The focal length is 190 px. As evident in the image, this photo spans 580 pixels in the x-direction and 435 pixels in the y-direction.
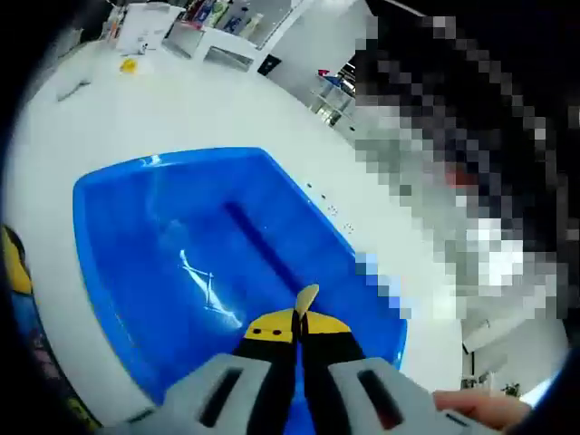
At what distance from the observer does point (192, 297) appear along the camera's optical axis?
0.409 feet

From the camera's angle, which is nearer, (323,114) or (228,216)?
(228,216)

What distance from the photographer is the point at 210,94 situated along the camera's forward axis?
367 millimetres

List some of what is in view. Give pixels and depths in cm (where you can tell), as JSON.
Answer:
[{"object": "can", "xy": [43, 359]}, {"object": "white container", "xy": [144, 24]}, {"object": "white table", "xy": [180, 108], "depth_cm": 26.5}, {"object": "thin tan chip", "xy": [307, 297], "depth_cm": 11.2}, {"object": "blue box", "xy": [137, 236], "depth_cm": 11.5}]

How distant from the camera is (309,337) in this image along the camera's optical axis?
79mm

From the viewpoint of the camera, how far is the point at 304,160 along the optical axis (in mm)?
403

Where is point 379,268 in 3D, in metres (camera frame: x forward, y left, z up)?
(0.312, -0.142, -0.090)

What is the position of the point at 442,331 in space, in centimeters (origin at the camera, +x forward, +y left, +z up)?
(32.6, -37.2, -29.4)

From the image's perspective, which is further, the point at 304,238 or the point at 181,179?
the point at 304,238

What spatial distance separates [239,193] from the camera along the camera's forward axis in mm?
190

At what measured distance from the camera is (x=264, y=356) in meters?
0.060

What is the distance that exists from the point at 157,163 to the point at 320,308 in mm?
189

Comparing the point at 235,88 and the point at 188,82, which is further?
the point at 235,88

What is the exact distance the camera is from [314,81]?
2117 mm

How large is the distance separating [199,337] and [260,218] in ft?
0.405

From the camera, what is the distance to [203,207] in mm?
169

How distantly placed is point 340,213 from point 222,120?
0.294 m

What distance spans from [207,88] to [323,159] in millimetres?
378
